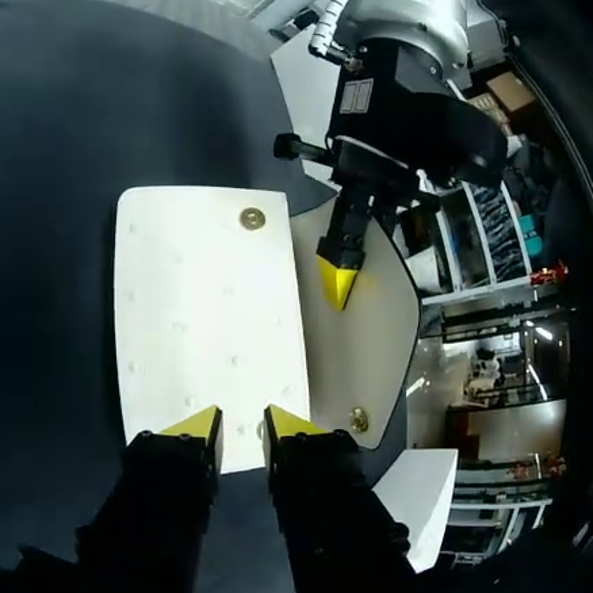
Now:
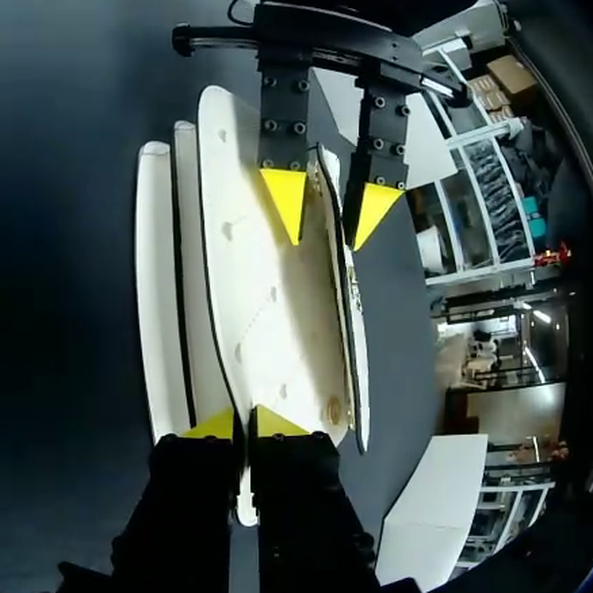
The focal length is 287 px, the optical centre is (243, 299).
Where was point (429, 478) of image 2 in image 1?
[393, 488]
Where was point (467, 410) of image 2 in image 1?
[468, 429]
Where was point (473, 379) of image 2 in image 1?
[474, 398]
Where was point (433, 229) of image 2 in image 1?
[432, 249]
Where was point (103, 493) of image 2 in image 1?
[86, 442]
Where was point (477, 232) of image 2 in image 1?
[477, 251]
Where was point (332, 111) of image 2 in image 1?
hidden
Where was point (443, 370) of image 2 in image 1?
[444, 389]
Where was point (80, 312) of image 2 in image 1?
[81, 326]
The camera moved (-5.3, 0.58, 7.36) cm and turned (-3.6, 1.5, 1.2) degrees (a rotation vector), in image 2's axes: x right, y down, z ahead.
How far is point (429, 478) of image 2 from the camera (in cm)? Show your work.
In image 1: (393, 488)
Lens distortion: too large to triangulate
Estimated depth ≈ 35.7 cm
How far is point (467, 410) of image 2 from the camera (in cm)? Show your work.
In image 1: (468, 429)
Lens distortion: too large to triangulate
Estimated depth ≈ 300.4 cm
